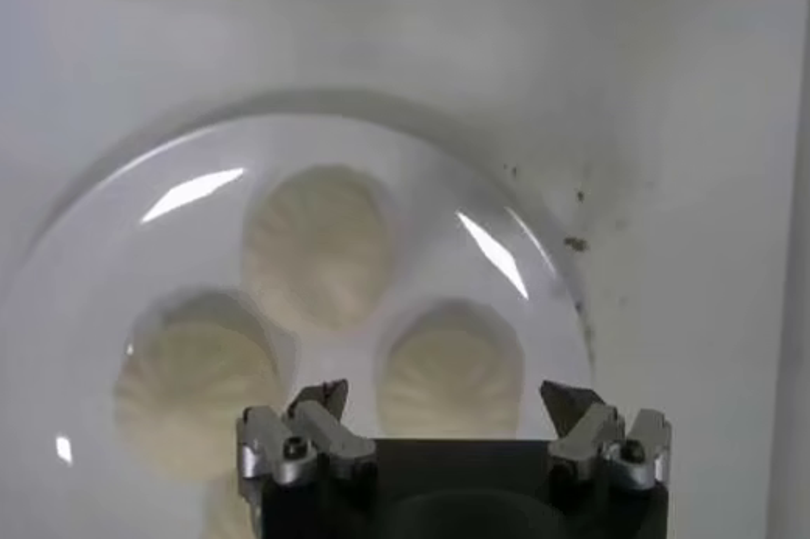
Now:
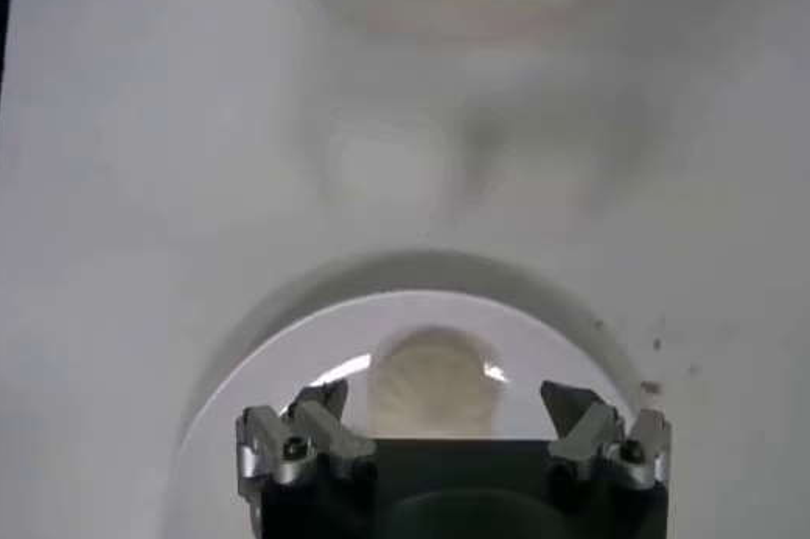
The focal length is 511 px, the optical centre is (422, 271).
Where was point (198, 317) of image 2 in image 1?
[25, 164]
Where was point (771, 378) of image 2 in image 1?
[705, 232]
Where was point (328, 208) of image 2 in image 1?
[189, 33]
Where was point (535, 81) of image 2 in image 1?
out of view
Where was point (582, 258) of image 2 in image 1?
[493, 96]
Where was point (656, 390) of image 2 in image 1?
[582, 247]
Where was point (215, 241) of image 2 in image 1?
[44, 70]
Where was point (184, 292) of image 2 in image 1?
[5, 133]
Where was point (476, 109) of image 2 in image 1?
out of view
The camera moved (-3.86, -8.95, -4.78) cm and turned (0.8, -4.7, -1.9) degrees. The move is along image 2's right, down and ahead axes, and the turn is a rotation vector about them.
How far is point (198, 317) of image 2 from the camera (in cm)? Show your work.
Match in image 1: (25, 164)
Lens distortion: small
Corrected for the turn = (25, 164) rotated by (-0.8, 4.7, 1.9) degrees = (93, 166)
Parallax in y = 166 - 317 = -151 px
Pixels from centre = 166 - 271 = -105 px
Depth = (focal length * move down - pixels from centre * move ahead) / parallax = (511 * (-8.95) - (-105) * (-4.78)) / (-151) = (-4573.45 - 501.9) / (-151) = -5075.35 / (-151) = 33.6 cm
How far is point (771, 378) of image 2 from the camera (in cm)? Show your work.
Match in image 1: (705, 232)
Lens distortion: small
Corrected for the turn = (705, 232) rotated by (-0.8, 4.7, 1.9) degrees = (763, 248)
Parallax in y = 248 - 378 = -130 px
Pixels from centre = 248 - 271 = -23 px
Depth = (focal length * move down - pixels from centre * move ahead) / parallax = (511 * (-8.95) - (-23) * (-4.78)) / (-130) = (-4573.45 - 109.94) / (-130) = -4683.39 / (-130) = 36.0 cm
